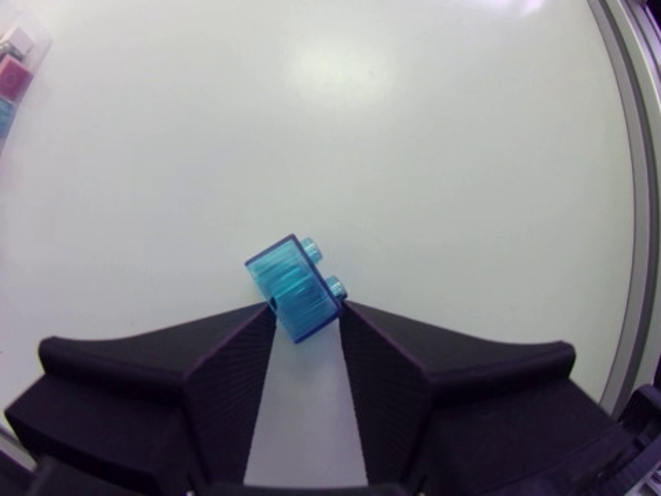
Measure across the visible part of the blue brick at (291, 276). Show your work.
True span ≈ 3.2 cm
Endpoints: (273, 246), (321, 326)
Span in the image = √((321 − 273)² + (326 − 246)²) = 93 px
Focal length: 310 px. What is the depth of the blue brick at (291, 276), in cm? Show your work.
Depth = focal length × true span / span in the image = 310 × 3.2 / 93 = 10.7 cm
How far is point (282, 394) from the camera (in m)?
0.123
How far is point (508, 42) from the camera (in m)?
0.136
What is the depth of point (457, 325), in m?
0.120
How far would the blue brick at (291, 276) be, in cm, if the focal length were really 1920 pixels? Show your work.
Depth = focal length × true span / span in the image = 1920 × 3.2 / 93 = 66.1 cm
